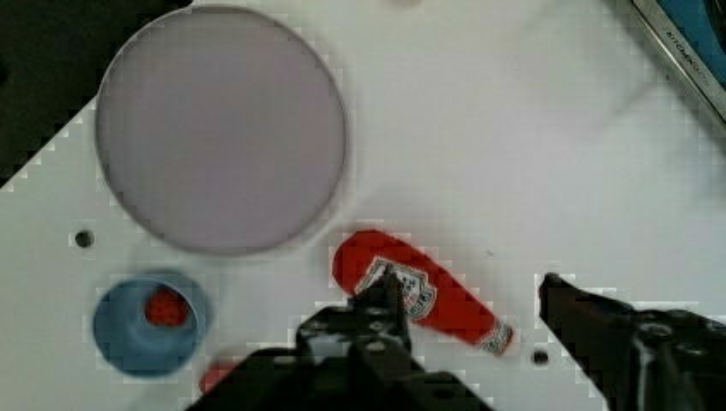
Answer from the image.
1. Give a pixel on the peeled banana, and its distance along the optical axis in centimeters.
This image doesn't seem to have a peeled banana in it.
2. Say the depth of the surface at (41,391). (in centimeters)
Estimated at 52.7 centimeters.
